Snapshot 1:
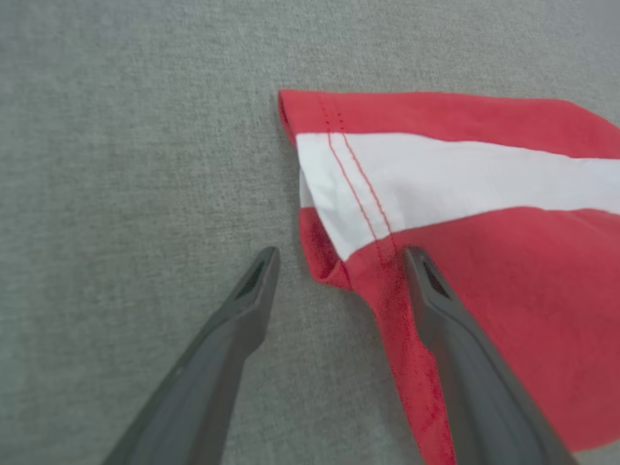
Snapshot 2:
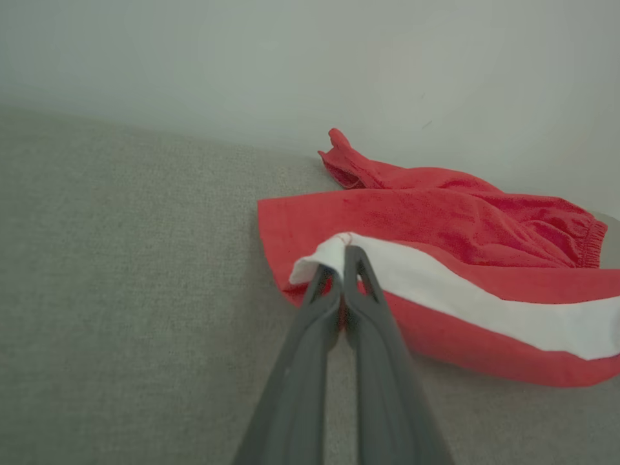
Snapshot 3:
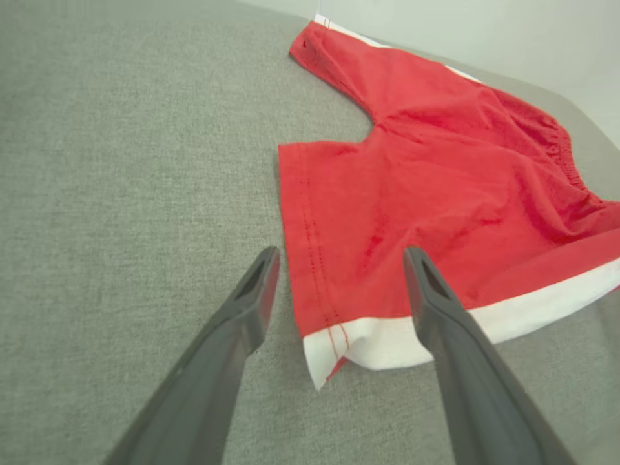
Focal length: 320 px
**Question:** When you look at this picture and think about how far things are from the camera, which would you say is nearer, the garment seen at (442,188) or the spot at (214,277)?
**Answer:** The spot at (214,277)

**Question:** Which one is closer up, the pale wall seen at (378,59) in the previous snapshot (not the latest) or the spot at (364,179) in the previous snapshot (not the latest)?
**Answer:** The spot at (364,179) in the previous snapshot (not the latest)

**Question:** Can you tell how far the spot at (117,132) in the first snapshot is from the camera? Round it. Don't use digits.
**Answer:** Ten centimetres

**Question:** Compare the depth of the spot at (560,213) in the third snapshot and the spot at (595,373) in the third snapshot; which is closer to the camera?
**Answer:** The spot at (595,373) in the third snapshot

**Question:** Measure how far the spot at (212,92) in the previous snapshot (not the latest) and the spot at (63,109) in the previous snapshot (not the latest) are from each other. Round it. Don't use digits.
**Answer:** Seventeen centimetres

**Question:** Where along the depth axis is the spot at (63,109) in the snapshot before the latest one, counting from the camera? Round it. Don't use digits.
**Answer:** Thirty-seven centimetres

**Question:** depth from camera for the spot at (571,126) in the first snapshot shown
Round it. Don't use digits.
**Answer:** Fourteen centimetres

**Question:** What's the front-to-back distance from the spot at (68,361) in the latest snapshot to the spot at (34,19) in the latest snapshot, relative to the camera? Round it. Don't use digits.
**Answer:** Eight centimetres

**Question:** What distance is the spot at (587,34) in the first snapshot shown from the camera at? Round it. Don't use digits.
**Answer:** Eighteen centimetres

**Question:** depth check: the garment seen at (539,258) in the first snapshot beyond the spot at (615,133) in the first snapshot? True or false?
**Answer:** False

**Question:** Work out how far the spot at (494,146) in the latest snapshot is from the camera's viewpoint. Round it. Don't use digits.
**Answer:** Twenty-five centimetres

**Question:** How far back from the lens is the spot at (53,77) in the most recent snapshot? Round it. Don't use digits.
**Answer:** Nineteen centimetres

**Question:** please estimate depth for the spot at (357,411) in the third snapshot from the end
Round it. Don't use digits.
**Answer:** Ten centimetres

